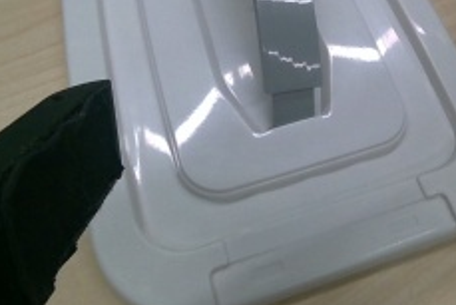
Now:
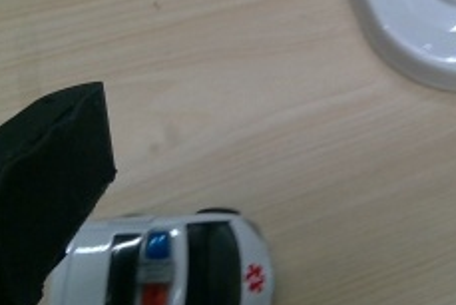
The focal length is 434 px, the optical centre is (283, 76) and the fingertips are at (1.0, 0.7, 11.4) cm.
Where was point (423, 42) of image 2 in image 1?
[141, 286]
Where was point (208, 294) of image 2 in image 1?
out of view
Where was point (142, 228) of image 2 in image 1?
out of view
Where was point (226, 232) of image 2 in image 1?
out of view
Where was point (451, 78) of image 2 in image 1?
out of view
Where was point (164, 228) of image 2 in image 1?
out of view
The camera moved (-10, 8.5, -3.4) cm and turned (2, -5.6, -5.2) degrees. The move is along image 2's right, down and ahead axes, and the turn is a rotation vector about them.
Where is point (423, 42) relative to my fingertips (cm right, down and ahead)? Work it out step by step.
Match in image 1: (141, 286)
Lens distortion: small
With the camera's turn undone = (141, 286) rotated by (-2, 5.6, 5.2) degrees = (166, 287)
Parallax in x = 166 - 423 = -257 px
Pixels from centre = 166 - 283 = -117 px
Depth = (focal length * move right - pixels from centre * move ahead) / parallax = (434 * (-10) - (-117) * (-3.4)) / (-257) = (-4340 - 397.8) / (-257) = -4737.8 / (-257) = 18.4 cm
Right of the camera = (x - centre x) * depth / focal length = (423 - 283) * 18.4 / 434 = 5.9 cm
Down from the camera = (y - centre y) * depth / focal length = (42 - 76) * 18.4 / 434 = -1.4 cm
Offset = (right, down, depth) - fingertips = (5.9, -1.4, 18.4) - (1.0, 0.7, 11.4) = (4.9, -2.1, 7.0) cm
Between the fingers? no
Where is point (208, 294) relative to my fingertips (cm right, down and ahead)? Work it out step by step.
Match in image 1: out of view, so can't triangulate
Depth ≈ 11.9 cm
Right of the camera = (x - centre x) * depth / focal length = (208 - 283) * 11.9 / 434 = -2.1 cm
Down from the camera = (y - centre y) * depth / focal length = (294 - 76) * 11.9 / 434 = 6.0 cm
Offset = (right, down, depth) - fingertips = (-2.1, 6.0, 11.9) - (1.0, 0.7, 11.4) = (-3.1, 5.3, 0.5) cm
Between the fingers? no
